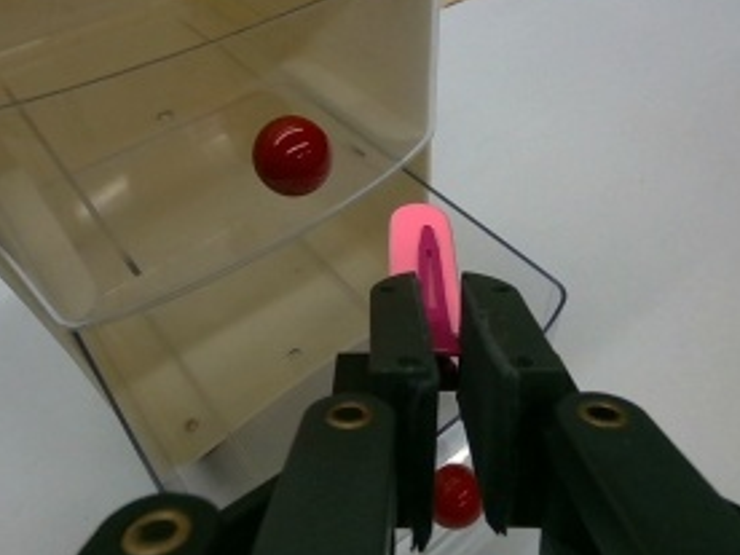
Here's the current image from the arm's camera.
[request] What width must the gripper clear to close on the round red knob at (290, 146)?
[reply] 17 mm
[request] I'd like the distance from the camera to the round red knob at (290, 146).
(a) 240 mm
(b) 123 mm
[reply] (b)
